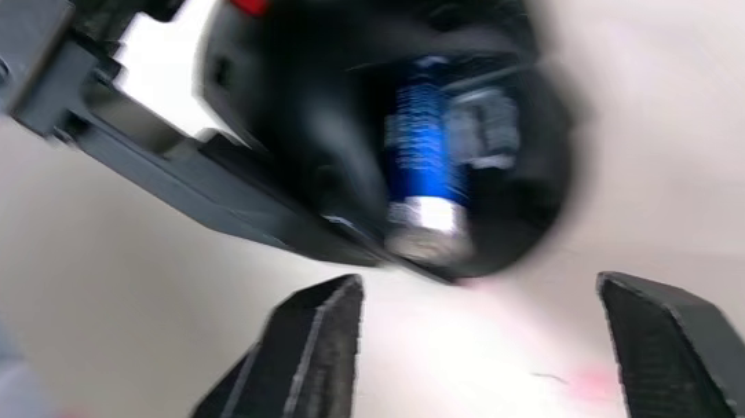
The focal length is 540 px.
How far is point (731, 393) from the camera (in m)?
0.062
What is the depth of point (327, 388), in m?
0.073
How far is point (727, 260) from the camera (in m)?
0.110
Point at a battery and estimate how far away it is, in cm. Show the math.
Position in the image: (426, 179)
Endpoints: (428, 58), (428, 263)
Apparent span = 263 - 58 = 205 px
Real span ~ 4.4 cm
Distance = focal length * real span / apparent span = 540 * 4.4 / 205 = 11.6 cm
